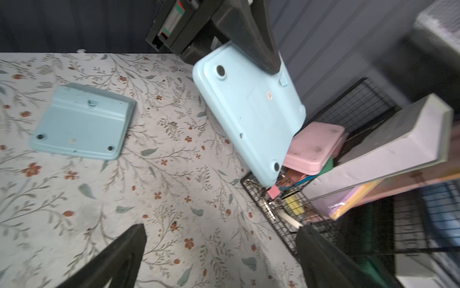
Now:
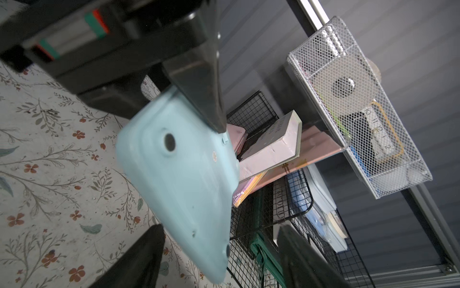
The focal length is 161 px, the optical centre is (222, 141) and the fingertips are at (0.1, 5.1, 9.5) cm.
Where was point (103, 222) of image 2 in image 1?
[204, 208]
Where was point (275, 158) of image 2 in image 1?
[396, 163]
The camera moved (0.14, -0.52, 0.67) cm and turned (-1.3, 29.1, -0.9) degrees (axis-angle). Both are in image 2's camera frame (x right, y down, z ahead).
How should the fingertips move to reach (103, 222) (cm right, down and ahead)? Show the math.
In image 1: (204, 208)
Lens distortion: small
Without the rotation = (204, 208) rotated by (1.3, -29.1, 0.9) degrees = (107, 217)
Disparity in y = 217 - 222 = -5 px, too small to triangulate
Depth ~ 25.1 cm
Right of the camera ~ -18.5 cm
Down from the camera ~ 11.9 cm
Offset = (right, down, depth) - fingertips = (-18.5, 11.9, 25.1) - (0.1, 5.1, 9.5) = (-18.6, 6.8, 15.6) cm
Is that point where the fingertips would close? no
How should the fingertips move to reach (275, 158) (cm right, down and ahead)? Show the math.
In image 1: (396, 163)
Lens distortion: small
Without the rotation = (396, 163) rotated by (1.3, -29.1, 0.9) degrees = (274, 155)
Disparity in y = 155 - 158 = -3 px, too small to triangulate
Depth ~ 31.1 cm
Right of the camera = (x - centre x) * depth / focal length = (275 - 222) * 31.1 / 161 = 10.2 cm
Down from the camera = (y - centre y) * depth / focal length = (158 - 141) * 31.1 / 161 = 3.3 cm
Offset = (right, down, depth) - fingertips = (10.2, 3.3, 31.1) - (0.1, 5.1, 9.5) = (10.1, -1.8, 21.6) cm
Is that point where the fingertips would close? no
